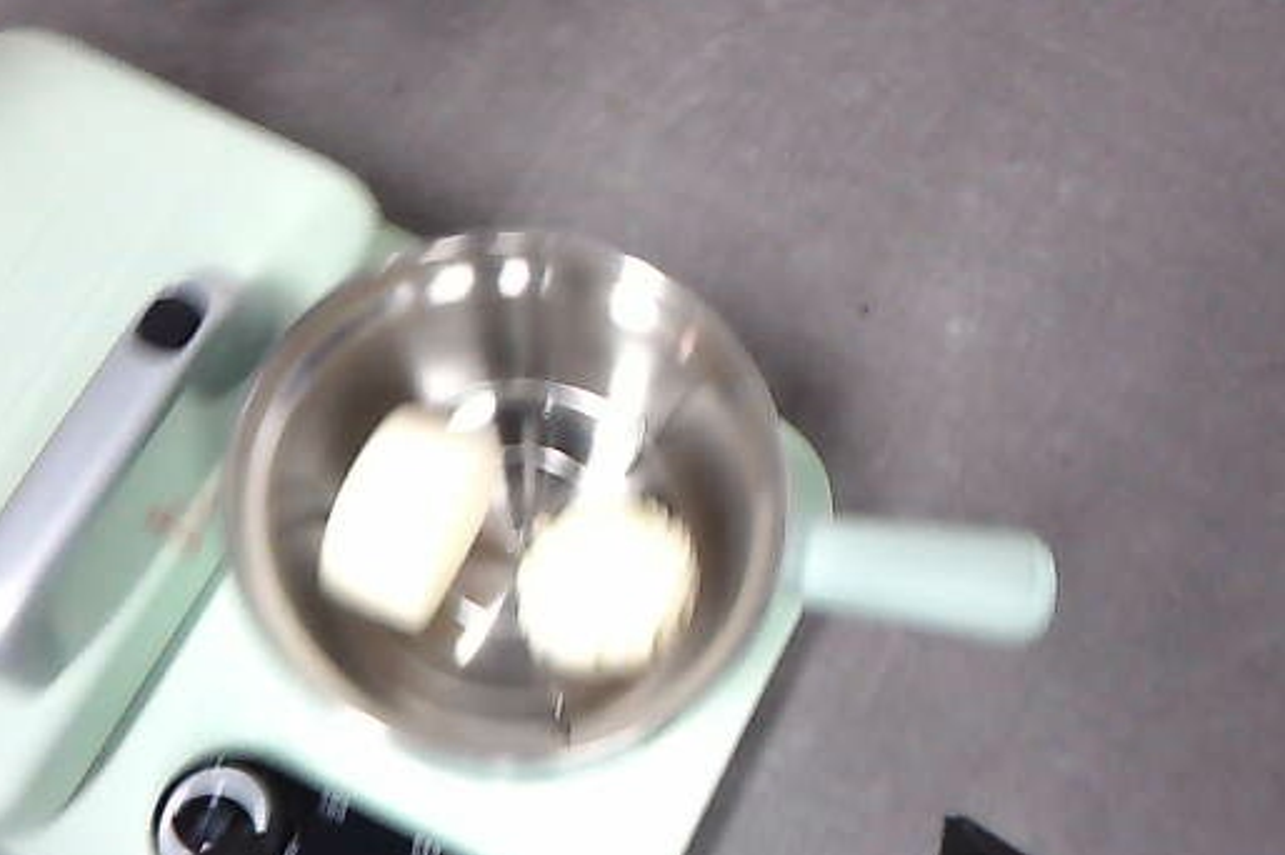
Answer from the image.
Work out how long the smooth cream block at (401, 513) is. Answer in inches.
2.3 in.

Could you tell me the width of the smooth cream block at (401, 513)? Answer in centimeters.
4.0 cm.

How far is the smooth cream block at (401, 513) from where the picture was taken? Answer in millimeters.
314 mm.

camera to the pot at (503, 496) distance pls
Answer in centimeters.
33.9 cm.

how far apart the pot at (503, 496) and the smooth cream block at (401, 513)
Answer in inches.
1.5 in.

